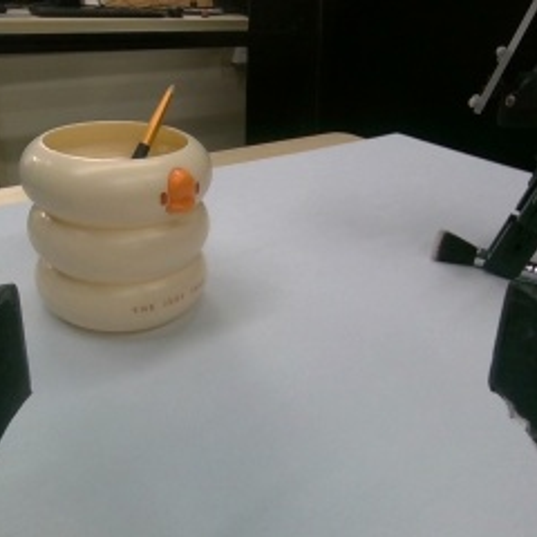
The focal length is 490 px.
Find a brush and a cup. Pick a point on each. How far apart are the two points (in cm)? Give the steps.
Brush: at (455, 251), depth ≈ 36.1 cm
Cup: at (119, 224), depth ≈ 23.7 cm
Difference across the image ≈ 22.7 cm
Depth difference = 36.1 - 23.7 = 12.4 cm
Straight-line distance = sqrt(difference across the image^2 + depth difference^2) = sqrt(22.7^2 + 12.4^2) = 25.9 cm
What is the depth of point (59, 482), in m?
0.19
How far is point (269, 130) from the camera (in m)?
1.51
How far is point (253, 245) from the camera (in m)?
0.38
